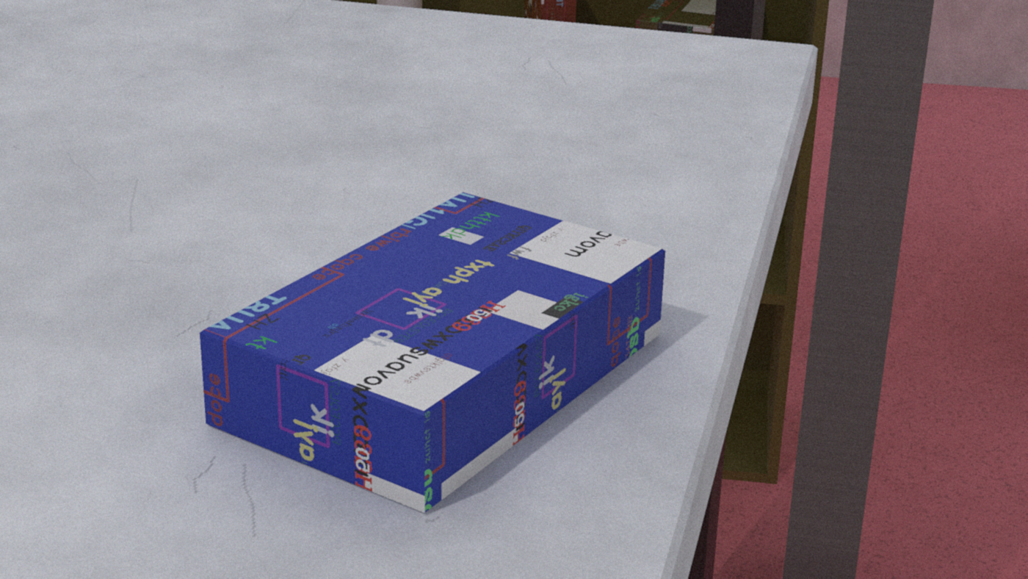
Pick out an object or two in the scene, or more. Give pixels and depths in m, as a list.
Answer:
- box (432, 345): 0.413 m

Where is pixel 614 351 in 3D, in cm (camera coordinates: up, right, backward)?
(-1.7, 2.8, -45.9)

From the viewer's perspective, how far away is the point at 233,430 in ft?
1.393

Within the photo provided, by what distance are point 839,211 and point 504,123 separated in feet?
2.389

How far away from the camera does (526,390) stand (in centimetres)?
42.1

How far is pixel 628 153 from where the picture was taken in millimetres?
614

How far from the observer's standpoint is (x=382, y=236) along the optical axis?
0.473 m

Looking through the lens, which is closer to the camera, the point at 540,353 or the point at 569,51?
the point at 540,353

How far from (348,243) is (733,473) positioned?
5.160 ft

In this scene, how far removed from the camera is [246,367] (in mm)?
413

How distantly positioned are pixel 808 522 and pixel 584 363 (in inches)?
41.23

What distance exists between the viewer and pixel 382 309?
16.95 inches

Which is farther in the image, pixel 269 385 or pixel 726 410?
pixel 726 410

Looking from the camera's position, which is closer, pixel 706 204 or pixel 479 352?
pixel 479 352

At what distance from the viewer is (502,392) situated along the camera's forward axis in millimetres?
411

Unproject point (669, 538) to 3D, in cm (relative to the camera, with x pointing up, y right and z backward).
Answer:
(-5.9, 3.7, -38.9)

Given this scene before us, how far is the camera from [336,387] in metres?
0.397

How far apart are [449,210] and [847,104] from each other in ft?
2.778
